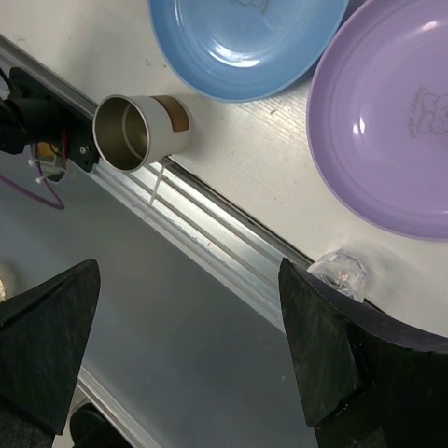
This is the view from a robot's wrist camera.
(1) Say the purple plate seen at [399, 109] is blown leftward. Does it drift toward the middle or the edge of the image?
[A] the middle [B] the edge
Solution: A
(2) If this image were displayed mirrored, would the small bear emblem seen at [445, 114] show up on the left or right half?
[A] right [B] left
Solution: B
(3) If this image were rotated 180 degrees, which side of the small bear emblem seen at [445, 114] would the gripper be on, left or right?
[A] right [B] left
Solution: A
